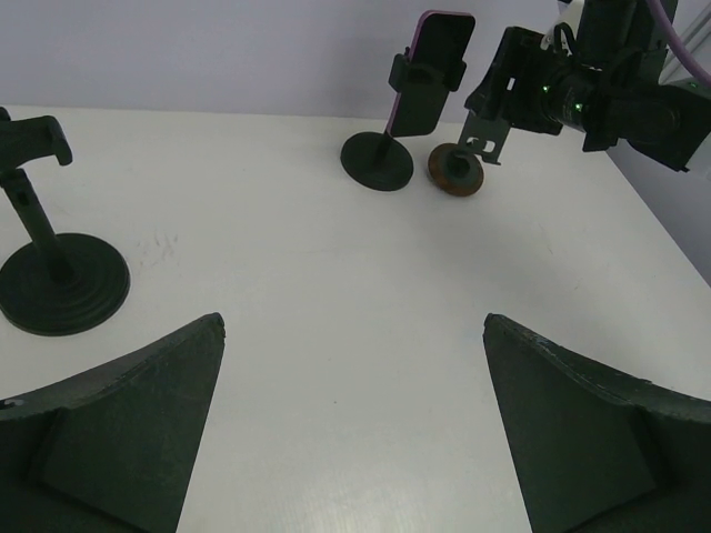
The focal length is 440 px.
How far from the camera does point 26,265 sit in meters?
0.41

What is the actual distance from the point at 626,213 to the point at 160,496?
0.86 m

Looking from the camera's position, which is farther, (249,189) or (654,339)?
(654,339)

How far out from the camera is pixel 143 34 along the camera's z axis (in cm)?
51.1

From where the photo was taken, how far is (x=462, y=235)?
624 millimetres

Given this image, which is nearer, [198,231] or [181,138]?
[198,231]

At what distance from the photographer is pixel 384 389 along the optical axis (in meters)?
0.46

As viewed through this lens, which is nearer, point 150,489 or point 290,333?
point 150,489

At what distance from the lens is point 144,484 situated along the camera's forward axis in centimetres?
9.5

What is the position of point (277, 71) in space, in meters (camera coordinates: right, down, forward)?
(-0.112, -0.279, 0.598)

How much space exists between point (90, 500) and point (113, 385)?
0.066ft

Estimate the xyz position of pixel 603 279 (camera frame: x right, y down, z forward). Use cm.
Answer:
(37.2, 0.9, 65.6)

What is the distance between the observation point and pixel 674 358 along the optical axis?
605 millimetres

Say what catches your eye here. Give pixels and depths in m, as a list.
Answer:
- brown-based stand (457,173): 0.673 m

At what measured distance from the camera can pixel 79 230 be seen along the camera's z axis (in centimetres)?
46.8

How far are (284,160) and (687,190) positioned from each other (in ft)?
2.37

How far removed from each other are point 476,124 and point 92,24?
0.48 meters

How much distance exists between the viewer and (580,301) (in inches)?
24.27
